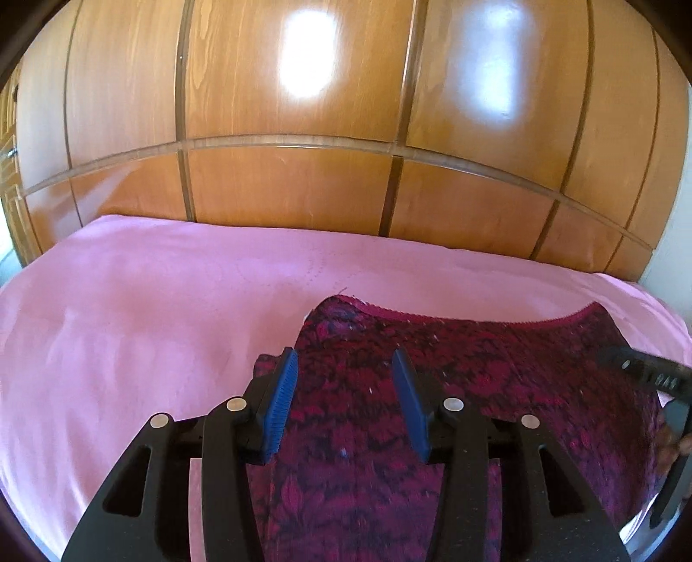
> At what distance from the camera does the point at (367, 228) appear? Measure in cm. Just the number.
51.1
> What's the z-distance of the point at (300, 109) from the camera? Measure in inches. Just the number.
14.2
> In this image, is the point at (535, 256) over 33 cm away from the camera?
yes
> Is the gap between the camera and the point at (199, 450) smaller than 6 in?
yes
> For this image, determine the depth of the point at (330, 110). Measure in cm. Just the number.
36.4
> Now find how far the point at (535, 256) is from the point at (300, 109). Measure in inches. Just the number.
24.3
